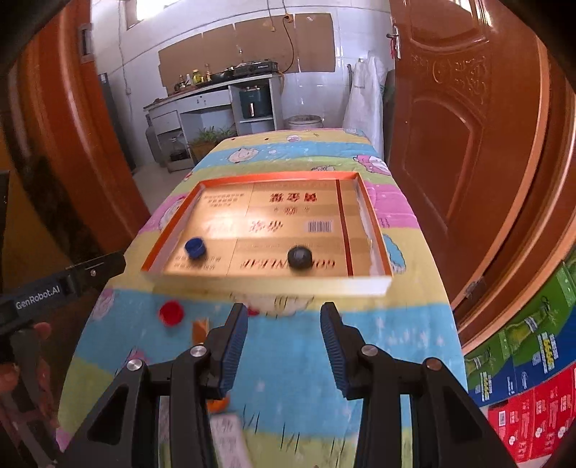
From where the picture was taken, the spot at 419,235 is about twenty-eight centimetres away.
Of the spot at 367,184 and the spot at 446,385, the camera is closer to the spot at 446,385.
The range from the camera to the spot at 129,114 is one hundred eighty centimetres.
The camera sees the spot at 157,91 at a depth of one hundred sixty-six centimetres.
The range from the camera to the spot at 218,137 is one hundred sixty-eight centimetres.
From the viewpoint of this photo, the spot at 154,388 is six centimetres away.
